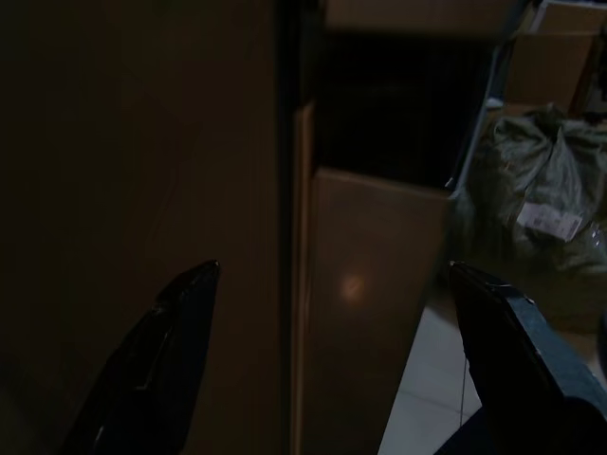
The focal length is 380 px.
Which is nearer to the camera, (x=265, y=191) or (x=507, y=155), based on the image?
(x=265, y=191)

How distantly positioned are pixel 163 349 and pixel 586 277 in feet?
3.673

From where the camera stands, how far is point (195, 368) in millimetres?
88

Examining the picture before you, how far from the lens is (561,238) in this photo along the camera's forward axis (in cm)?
92.6

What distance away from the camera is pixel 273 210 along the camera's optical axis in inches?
6.95

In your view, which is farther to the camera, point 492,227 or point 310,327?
point 492,227

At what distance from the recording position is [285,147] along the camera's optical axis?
0.513 feet

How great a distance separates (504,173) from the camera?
1001 mm

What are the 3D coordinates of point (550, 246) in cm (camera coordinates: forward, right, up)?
(94.0, 61.3, -4.7)

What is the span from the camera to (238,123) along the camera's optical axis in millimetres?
157

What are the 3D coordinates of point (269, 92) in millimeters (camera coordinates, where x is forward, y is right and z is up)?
(146, -14, 53)

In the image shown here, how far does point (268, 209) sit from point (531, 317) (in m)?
0.122

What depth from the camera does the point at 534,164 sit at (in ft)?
3.283

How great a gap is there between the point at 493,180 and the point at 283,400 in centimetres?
94.9

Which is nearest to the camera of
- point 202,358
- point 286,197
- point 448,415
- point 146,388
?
point 146,388

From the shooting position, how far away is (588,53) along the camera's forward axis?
1114 millimetres

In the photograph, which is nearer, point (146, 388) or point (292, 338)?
point (146, 388)

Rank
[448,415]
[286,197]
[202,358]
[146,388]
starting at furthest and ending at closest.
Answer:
[448,415], [286,197], [202,358], [146,388]

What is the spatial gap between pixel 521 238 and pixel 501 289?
1.017 meters

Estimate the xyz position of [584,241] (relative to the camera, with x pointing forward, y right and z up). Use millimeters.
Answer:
(927, 690, -32)

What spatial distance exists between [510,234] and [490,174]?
173mm

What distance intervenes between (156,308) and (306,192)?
9.4 cm

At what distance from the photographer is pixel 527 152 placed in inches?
39.88
